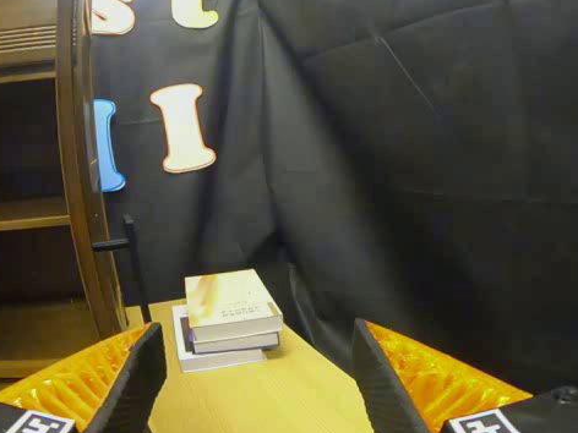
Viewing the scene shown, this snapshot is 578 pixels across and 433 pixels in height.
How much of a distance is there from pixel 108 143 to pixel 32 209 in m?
0.667

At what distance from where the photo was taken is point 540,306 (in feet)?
1.776

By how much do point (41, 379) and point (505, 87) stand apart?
65.2 cm

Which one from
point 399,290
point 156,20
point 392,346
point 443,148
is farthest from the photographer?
point 156,20

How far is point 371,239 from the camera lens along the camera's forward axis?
971 millimetres

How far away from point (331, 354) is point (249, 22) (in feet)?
4.472

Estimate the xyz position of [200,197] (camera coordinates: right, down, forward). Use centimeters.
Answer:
(-30.0, -6.9, 131.0)

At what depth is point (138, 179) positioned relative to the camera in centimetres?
118.8

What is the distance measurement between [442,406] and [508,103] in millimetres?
580

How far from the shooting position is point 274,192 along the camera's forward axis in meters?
1.290

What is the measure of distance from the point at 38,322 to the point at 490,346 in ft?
2.854

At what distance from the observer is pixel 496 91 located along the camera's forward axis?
534mm

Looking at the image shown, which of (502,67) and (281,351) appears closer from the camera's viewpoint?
(502,67)

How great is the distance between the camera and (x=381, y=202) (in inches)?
35.29

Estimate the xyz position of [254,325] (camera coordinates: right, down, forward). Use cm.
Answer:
(-6.1, 23.2, 70.2)

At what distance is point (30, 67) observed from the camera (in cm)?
39.2

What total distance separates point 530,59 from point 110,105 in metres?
1.118

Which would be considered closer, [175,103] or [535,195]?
[535,195]

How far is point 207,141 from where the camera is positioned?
1.297 meters

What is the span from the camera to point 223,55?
51.67 inches

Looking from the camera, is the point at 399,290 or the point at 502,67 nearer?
the point at 502,67

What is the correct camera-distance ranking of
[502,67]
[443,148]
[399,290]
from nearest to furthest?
[502,67], [443,148], [399,290]

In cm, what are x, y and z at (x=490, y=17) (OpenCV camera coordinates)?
(33.5, -34.5, 49.7)
